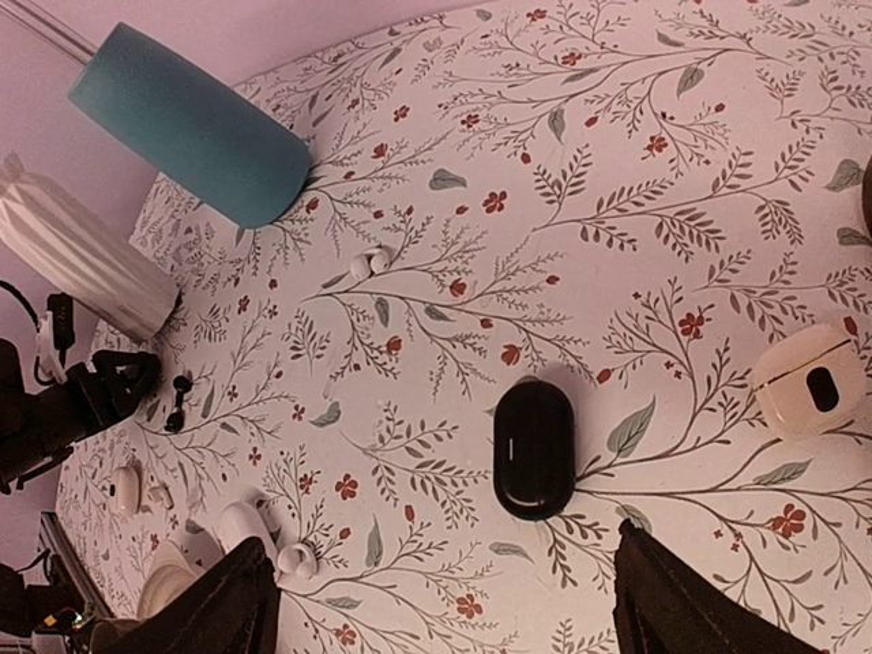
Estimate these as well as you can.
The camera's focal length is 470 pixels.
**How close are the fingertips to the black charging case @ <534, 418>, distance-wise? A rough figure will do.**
Approx. 12 cm

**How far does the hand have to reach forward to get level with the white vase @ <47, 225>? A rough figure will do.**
Approx. 25 cm

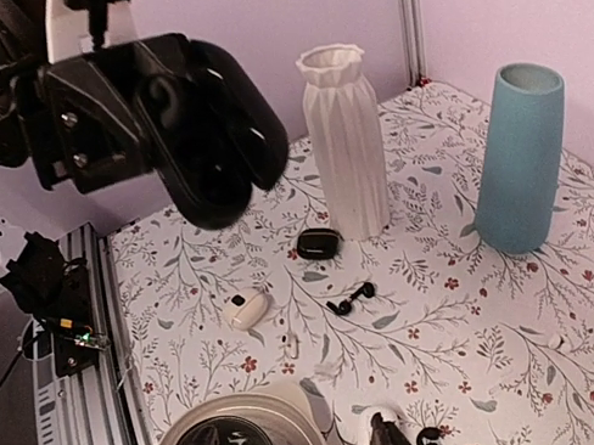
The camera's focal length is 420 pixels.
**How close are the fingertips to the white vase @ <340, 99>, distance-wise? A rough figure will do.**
Approx. 36 cm

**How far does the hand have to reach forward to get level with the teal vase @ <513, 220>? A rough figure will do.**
Approx. 32 cm

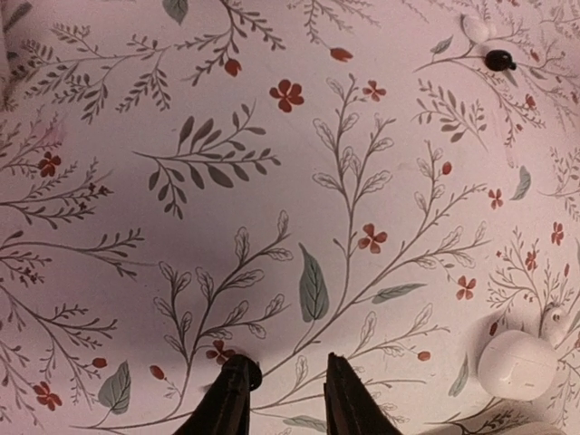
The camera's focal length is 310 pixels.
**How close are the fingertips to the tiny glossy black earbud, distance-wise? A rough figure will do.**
Approx. 21 cm

